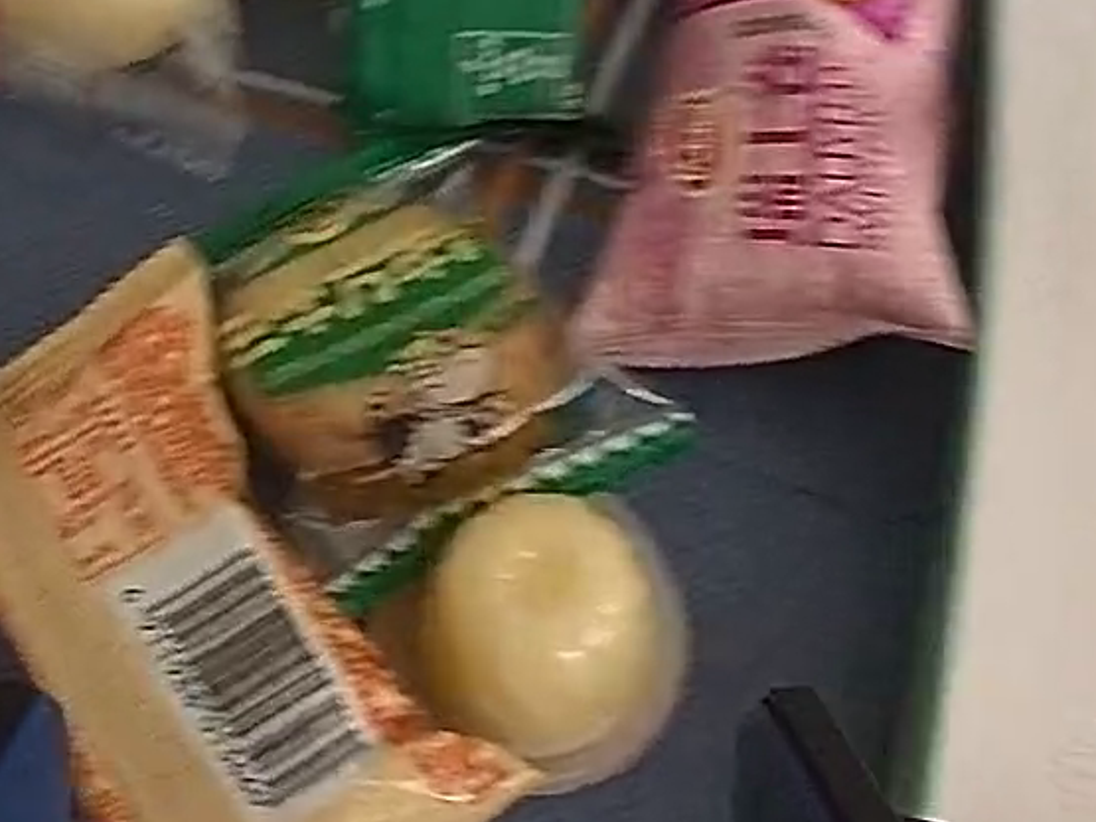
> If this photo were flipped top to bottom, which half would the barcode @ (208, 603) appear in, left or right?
left
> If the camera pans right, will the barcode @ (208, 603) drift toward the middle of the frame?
no
